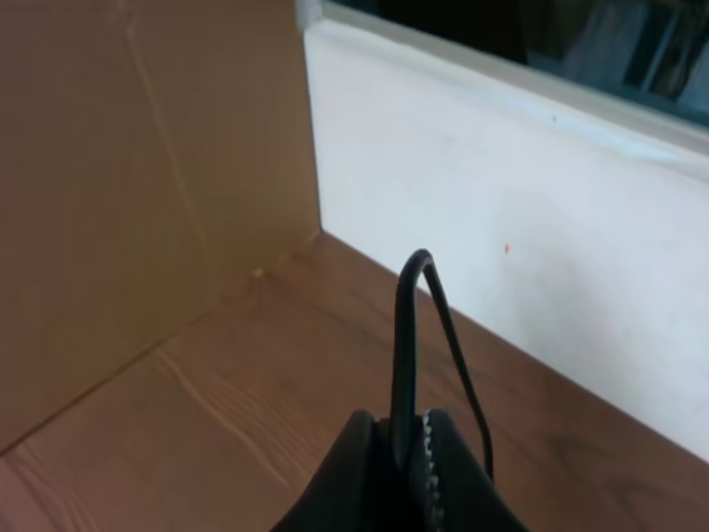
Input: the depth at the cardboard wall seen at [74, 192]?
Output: It's about 53.9 cm away.
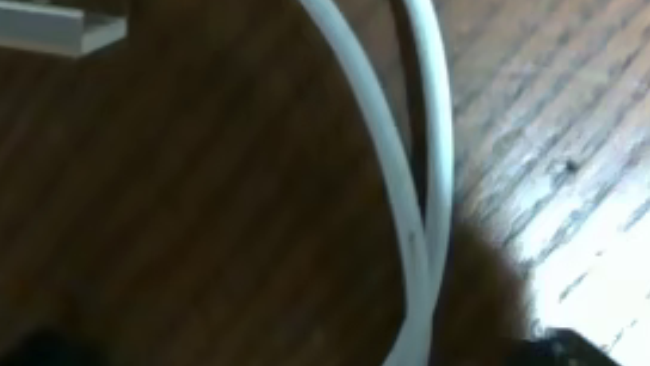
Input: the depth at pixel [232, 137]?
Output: It's about 9.3 cm away.
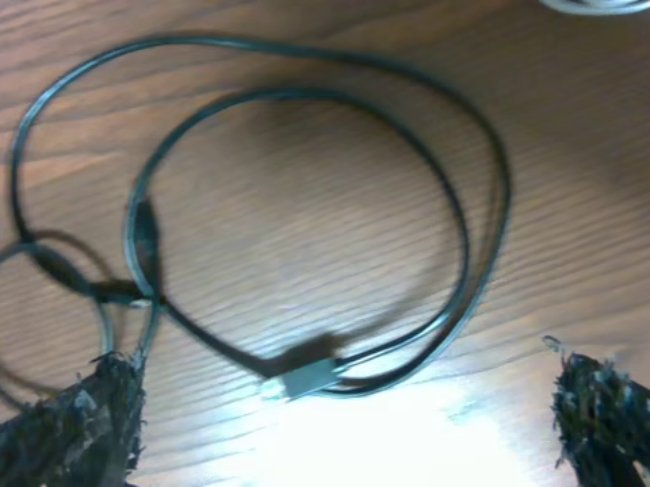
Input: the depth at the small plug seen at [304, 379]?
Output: It's about 21.0 cm away.
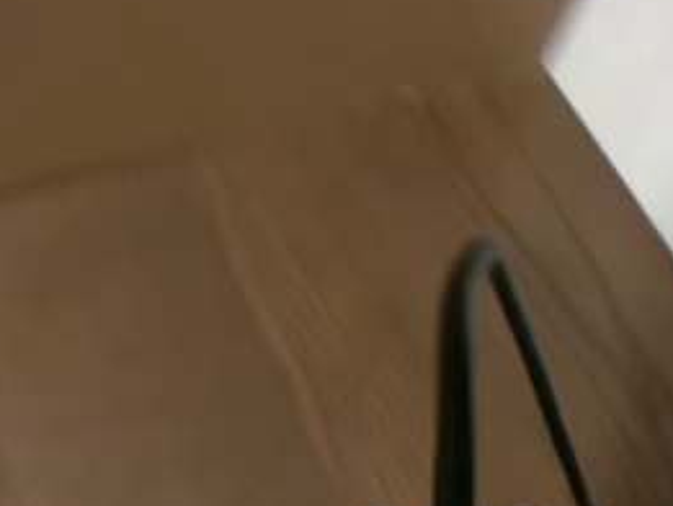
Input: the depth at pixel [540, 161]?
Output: It's about 73.7 cm away.
